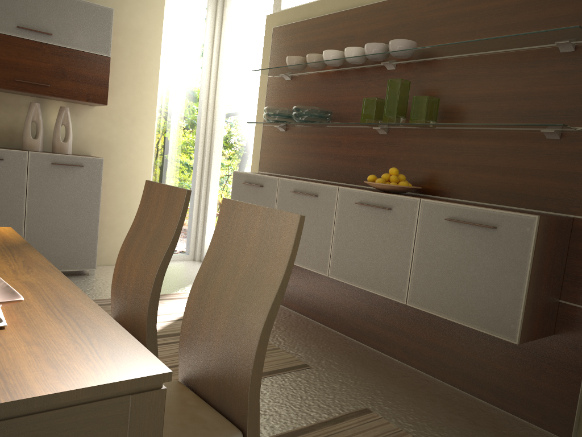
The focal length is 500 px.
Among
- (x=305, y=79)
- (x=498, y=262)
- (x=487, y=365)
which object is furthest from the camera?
(x=305, y=79)

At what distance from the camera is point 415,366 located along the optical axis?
120 inches

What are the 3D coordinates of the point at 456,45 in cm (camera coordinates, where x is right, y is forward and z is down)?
(85, 260, -89)

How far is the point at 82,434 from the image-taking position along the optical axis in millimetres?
738

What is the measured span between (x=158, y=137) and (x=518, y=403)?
12.8 ft

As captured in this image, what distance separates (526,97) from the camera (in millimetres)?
2535

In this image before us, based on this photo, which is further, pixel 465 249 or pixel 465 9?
pixel 465 9

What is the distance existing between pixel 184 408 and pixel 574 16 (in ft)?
7.87

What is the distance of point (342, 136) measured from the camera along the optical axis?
11.7 ft

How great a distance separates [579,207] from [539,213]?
19 centimetres

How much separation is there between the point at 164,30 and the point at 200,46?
1.31 feet

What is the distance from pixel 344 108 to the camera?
140 inches

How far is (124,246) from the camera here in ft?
6.32

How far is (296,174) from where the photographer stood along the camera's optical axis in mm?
3958

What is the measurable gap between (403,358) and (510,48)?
1.86 meters

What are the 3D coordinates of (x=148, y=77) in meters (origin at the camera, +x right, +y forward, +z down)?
(-1.34, 4.74, -1.32)

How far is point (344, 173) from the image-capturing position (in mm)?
3542

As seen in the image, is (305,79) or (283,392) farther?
(305,79)

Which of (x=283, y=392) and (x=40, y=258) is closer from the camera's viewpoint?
(x=40, y=258)

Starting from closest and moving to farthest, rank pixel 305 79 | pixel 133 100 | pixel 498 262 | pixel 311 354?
pixel 498 262
pixel 311 354
pixel 305 79
pixel 133 100

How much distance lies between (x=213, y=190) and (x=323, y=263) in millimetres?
2399

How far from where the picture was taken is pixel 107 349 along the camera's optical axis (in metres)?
0.87

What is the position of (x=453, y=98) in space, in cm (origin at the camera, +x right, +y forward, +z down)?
(92, 287, -68)
